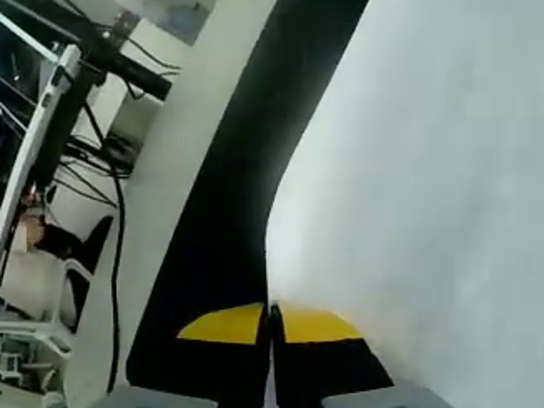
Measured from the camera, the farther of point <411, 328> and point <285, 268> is point <285, 268>.
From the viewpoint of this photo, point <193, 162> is 10.0 inches away.
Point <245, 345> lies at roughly 3.3 inches from the camera.
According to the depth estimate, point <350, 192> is 4.9 inches from the camera.
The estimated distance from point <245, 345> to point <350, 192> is 2.6 inches.
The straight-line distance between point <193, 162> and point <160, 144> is 4.4 inches.
